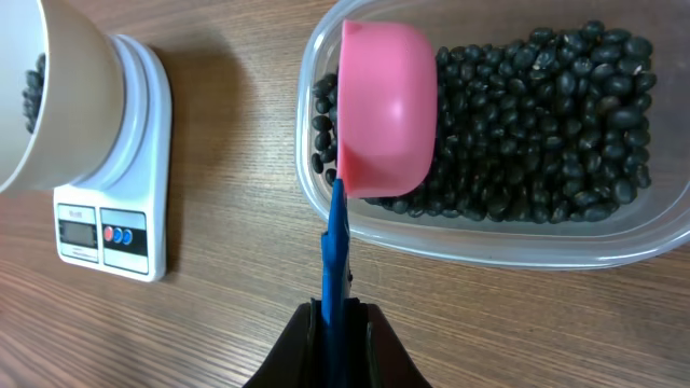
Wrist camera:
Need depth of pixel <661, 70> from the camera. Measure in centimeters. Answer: 16.8 cm
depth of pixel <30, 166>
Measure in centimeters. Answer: 23.0 cm
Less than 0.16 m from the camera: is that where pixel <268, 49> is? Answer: nope
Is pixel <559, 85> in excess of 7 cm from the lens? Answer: yep
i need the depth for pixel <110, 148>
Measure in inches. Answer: 11.0 in
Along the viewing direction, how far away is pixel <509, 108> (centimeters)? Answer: 17.7 cm
